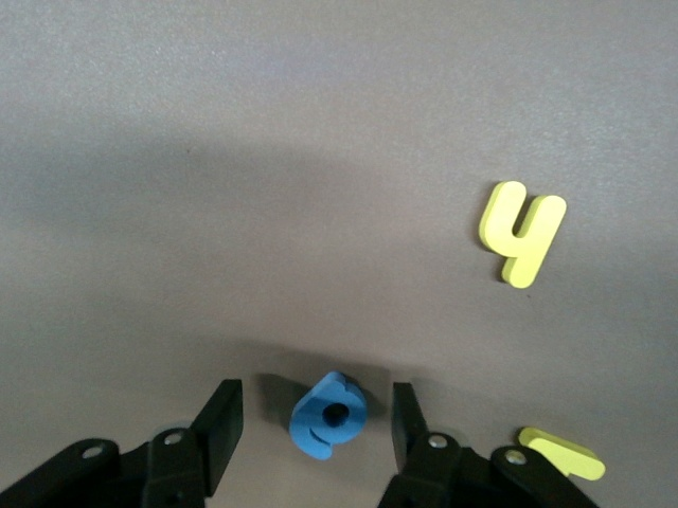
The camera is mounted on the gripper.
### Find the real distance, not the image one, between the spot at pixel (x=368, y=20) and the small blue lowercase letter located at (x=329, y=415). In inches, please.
5.6 inches

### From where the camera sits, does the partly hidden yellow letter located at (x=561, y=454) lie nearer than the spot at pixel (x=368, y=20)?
no

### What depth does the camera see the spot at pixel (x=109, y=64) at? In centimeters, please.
14.0 centimeters

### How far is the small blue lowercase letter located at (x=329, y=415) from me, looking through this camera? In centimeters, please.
16.1 centimeters

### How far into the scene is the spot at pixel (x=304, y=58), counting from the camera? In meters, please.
0.136 meters

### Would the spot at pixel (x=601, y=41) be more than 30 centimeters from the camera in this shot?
no

